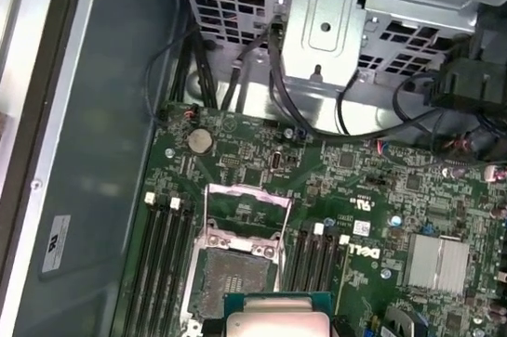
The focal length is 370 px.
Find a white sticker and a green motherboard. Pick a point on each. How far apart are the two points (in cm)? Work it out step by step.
White sticker: at (57, 240), depth ≈ 19.6 cm
Green motherboard: at (402, 240), depth ≈ 30.3 cm
Offset in the image plane ≈ 22.7 cm
Depth offset = 30.3 - 19.6 = 10.7 cm
Total distance = √(offset in the image plane² + depth offset²) = √(22.7² + 10.7²) = 25.1 cm
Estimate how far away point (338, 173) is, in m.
0.308
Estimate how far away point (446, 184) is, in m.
0.307
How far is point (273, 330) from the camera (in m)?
0.146
